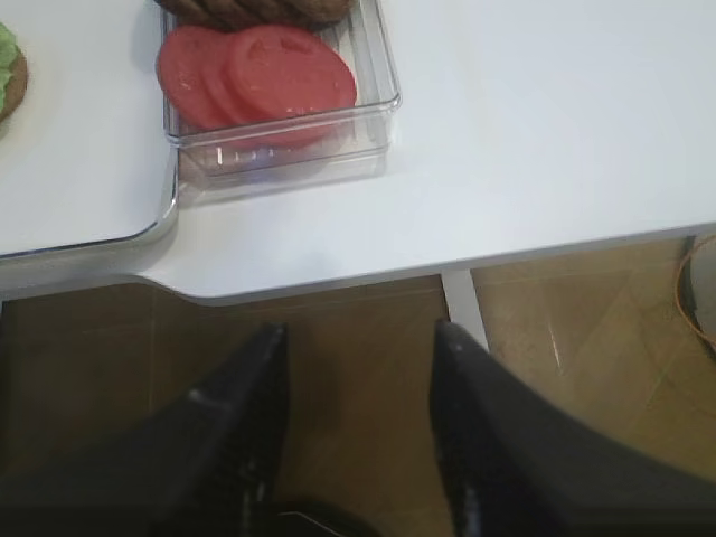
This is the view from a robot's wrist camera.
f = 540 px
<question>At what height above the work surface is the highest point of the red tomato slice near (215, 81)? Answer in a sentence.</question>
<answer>Measured up from the work surface, the highest point of the red tomato slice near (215, 81) is at 5 cm.</answer>
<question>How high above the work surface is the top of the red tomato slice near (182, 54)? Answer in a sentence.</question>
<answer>The top of the red tomato slice near (182, 54) is 6 cm above the work surface.</answer>
